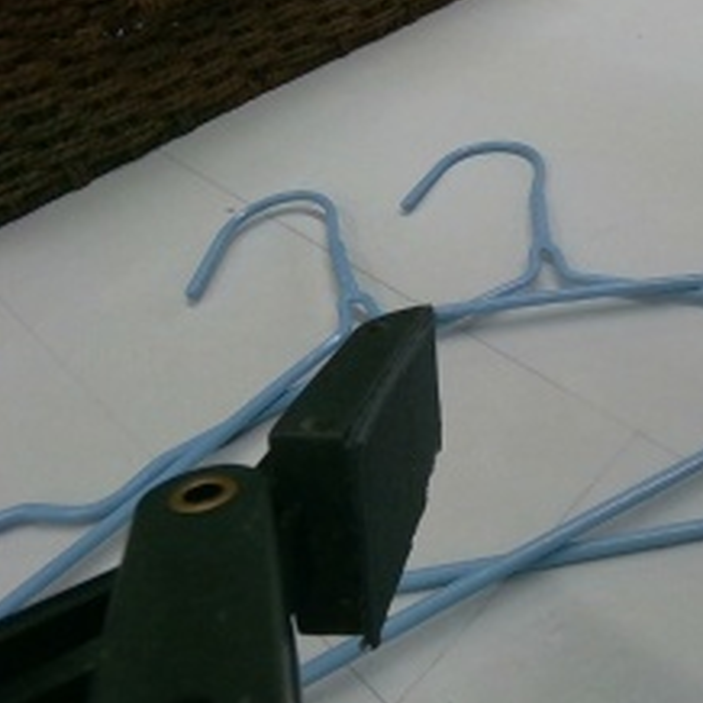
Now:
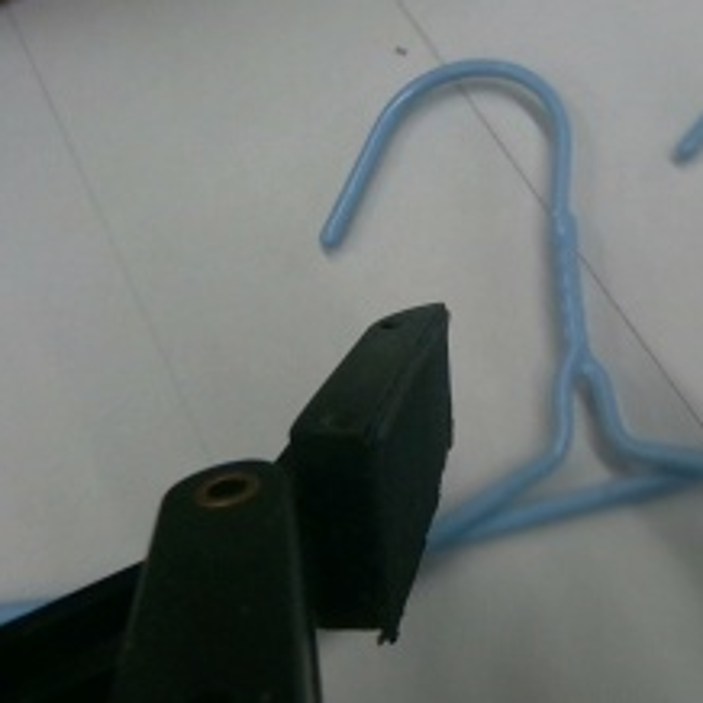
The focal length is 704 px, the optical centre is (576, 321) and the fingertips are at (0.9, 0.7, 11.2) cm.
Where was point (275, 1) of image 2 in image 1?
[145, 207]
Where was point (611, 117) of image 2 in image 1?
[362, 204]
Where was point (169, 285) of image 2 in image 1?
[81, 347]
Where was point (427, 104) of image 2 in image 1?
[250, 225]
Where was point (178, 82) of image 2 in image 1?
[82, 257]
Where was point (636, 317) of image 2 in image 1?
[388, 278]
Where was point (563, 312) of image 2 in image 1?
[342, 281]
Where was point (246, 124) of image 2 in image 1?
[130, 262]
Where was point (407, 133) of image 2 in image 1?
[240, 240]
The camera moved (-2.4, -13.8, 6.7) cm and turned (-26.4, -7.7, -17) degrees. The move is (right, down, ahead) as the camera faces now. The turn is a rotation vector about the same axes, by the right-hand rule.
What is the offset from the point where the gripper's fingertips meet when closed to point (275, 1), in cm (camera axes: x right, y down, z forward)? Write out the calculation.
Same point in image 1: (145, 207)
Lens distortion: small
With the camera's turn undone = (145, 207) rotated by (26.4, 7.7, 17) degrees = (290, -296)
Parallax in y = -296 − 1 = -297 px
Pixels from centre = -296 − 321 = -617 px
Depth = (focal length × move down − pixels from centre × move ahead) / parallax = (704 × (-13.8) − (-617) × 6.7) / (-297) = (-9715.2 − (-4133.9)) / (-297) = -5581.3 / (-297) = 18.8 cm
Right of the camera = (x − centre x) × depth / focal length = (275 − 576) × 18.8 / 704 = -8.0 cm
Down from the camera = (y − centre y) × depth / focal length = (1 − 321) × 18.8 / 704 = -8.5 cm
From the fingertips = (right, down, depth) − fingertips = (-8.0, -8.5, 18.8) − (0.9, 0.7, 11.2) = (-8.9, -9.2, 7.6) cm
Between the fingers? no
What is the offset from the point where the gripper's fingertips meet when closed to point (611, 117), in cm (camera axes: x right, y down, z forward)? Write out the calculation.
Same point in image 1: (362, 204)
Lens distortion: small
With the camera's turn undone = (362, 204) rotated by (26.4, 7.7, 17) degrees = (531, -233)
Parallax in y = -233 − 117 = -350 px
Pixels from centre = -233 − 321 = -554 px
Depth = (focal length × move down − pixels from centre × move ahead) / parallax = (704 × (-13.8) − (-554) × 6.7) / (-350) = (-9715.2 − (-3711.8)) / (-350) = -6003.4 / (-350) = 17.2 cm
Right of the camera = (x − centre x) × depth / focal length = (611 − 576) × 17.2 / 704 = 0.9 cm
Down from the camera = (y − centre y) × depth / focal length = (117 − 321) × 17.2 / 704 = -5.0 cm
From the fingertips = (right, down, depth) − fingertips = (0.9, -5.0, 17.2) − (0.9, 0.7, 11.2) = (0.0, -5.7, 6.0) cm
Between the fingers? no
